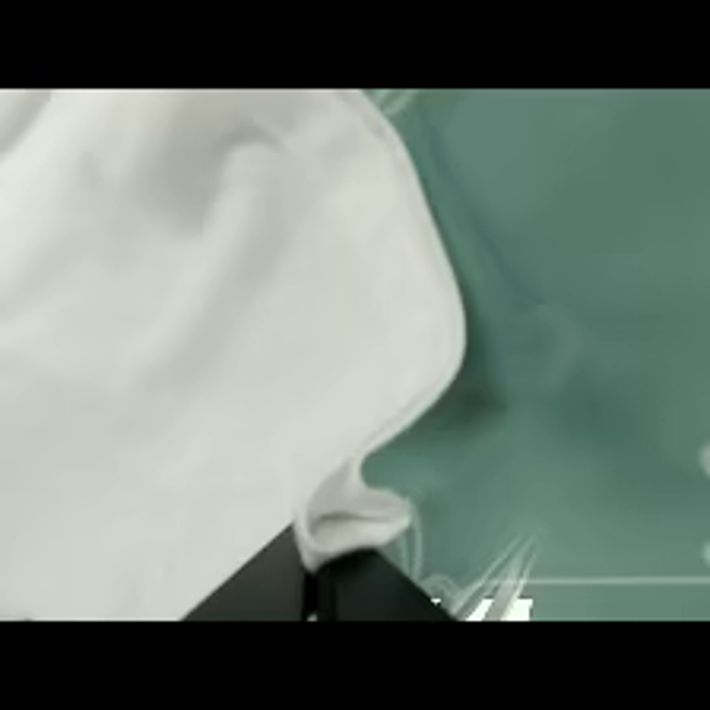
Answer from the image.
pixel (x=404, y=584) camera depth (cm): 14.8
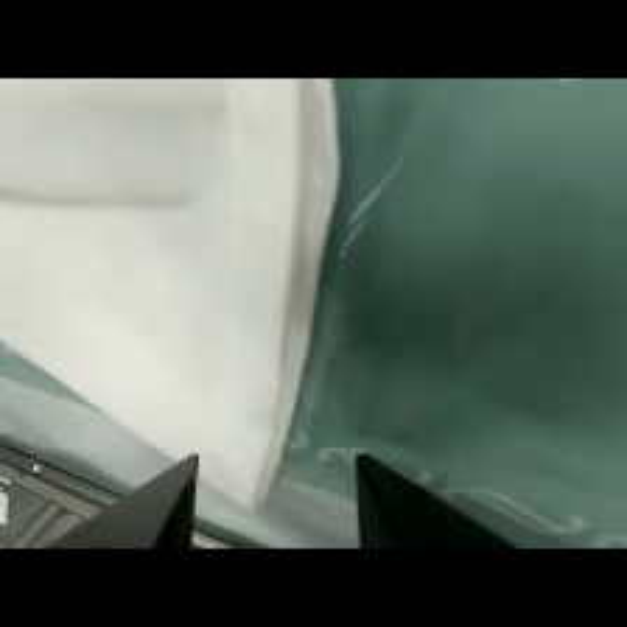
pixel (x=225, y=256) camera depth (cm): 16.1
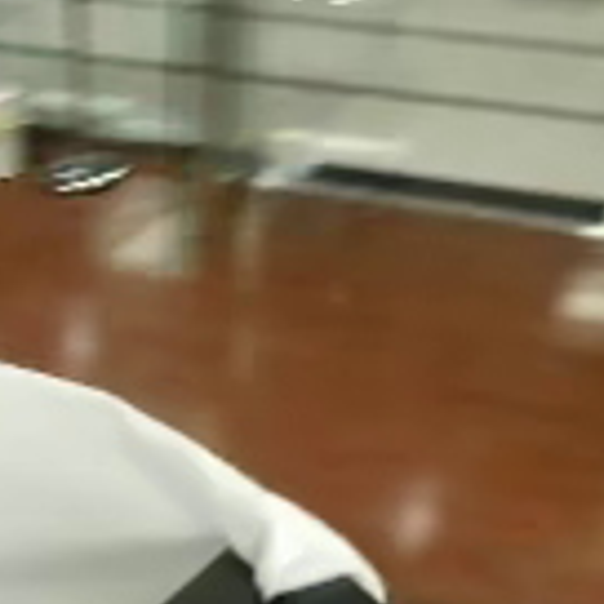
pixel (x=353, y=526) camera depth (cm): 103.0
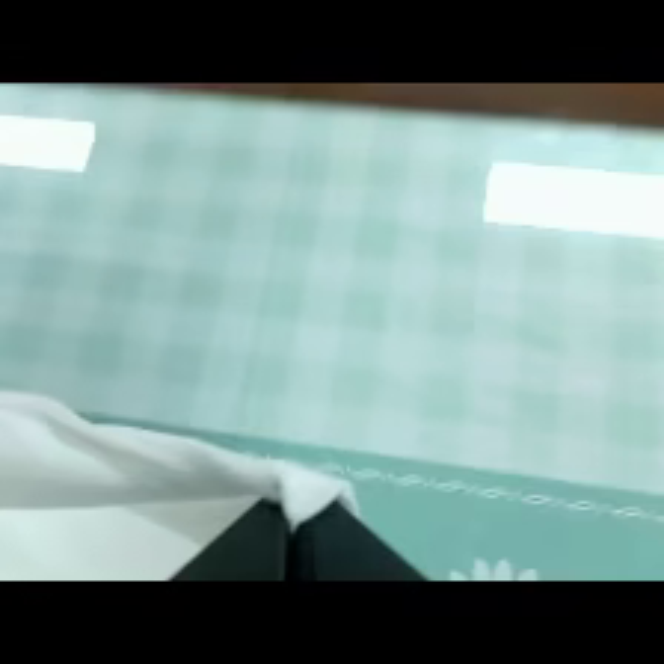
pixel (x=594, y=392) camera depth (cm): 59.7
